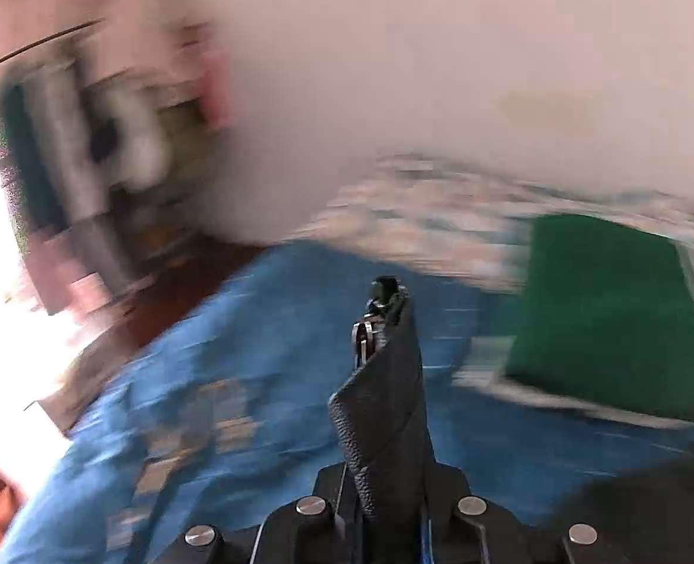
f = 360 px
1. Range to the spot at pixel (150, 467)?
about 33.5 centimeters
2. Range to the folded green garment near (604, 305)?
about 32.5 centimeters
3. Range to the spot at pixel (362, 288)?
about 57.9 centimeters
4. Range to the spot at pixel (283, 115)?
about 120.0 centimeters
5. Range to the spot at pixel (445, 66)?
about 83.7 centimeters
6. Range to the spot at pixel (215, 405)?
about 41.0 centimeters
